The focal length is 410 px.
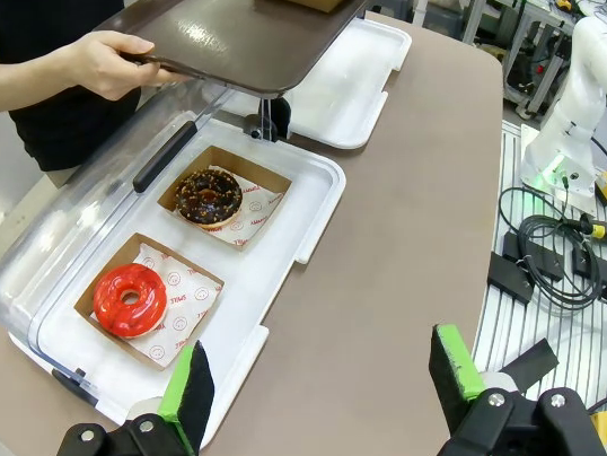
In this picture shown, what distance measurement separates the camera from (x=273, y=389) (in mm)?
449

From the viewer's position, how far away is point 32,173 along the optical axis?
5.433 ft

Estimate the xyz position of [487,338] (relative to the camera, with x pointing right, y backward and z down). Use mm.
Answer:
(371, -743, 218)

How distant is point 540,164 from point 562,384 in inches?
21.34

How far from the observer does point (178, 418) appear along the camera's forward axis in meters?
0.096

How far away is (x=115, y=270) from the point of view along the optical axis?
46.8 cm

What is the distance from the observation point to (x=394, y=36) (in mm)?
1028

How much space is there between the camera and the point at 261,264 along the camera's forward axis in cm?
54.6

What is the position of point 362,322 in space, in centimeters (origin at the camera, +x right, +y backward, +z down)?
(8.0, -53.5, 12.6)

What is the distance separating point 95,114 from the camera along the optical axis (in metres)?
0.669

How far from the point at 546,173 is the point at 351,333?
76.0cm

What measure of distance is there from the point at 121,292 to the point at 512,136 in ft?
3.528

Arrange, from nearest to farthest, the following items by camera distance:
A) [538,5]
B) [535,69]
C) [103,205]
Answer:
[103,205] → [538,5] → [535,69]

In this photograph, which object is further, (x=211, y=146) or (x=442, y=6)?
(x=442, y=6)

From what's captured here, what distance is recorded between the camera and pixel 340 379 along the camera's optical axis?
477 millimetres

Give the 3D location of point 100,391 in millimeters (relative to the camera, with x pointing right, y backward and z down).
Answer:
(-218, -384, 179)

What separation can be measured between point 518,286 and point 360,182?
17.92 inches

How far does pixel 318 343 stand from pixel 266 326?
69 mm

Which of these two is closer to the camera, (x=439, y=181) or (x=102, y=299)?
(x=102, y=299)

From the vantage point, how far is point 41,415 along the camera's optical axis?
410mm

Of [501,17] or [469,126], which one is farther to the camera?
[501,17]

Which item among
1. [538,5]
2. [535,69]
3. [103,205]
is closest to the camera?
[103,205]

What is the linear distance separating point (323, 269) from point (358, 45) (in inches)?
28.08
